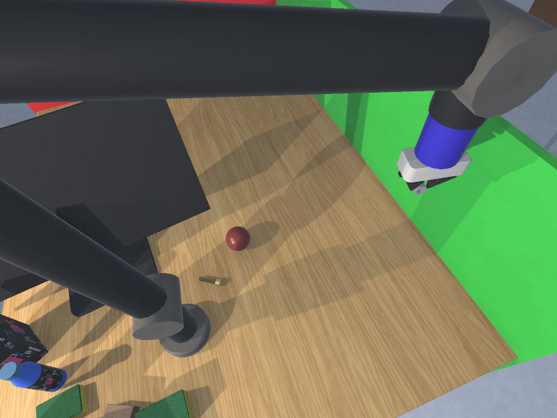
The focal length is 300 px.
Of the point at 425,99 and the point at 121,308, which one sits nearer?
the point at 121,308

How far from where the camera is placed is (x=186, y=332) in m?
0.645

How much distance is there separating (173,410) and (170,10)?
26.46 inches

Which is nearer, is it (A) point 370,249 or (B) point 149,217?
(B) point 149,217

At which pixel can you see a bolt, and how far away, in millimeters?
(211,281), 773 millimeters

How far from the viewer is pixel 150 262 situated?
32.31 inches

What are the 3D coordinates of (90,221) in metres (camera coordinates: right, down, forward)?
(-0.410, 0.028, 0.662)

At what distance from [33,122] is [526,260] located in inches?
34.15

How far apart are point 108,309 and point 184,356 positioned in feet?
0.808

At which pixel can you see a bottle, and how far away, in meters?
(33, 376), 0.591 meters

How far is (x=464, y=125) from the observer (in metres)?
0.344

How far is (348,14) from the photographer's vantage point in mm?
237

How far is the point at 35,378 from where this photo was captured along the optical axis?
59.7 cm

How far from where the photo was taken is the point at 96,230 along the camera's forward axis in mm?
687

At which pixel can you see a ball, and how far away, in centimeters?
(237, 238), 78.7 centimeters

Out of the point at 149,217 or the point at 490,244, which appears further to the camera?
the point at 149,217

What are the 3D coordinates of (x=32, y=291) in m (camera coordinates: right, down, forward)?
(-0.649, 0.218, 0.802)

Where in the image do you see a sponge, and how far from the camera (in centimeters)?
(65, 404), 62.4 centimeters

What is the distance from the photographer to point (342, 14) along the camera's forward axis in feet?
0.772

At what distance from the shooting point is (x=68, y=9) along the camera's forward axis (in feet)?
0.611

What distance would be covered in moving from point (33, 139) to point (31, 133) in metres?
0.012
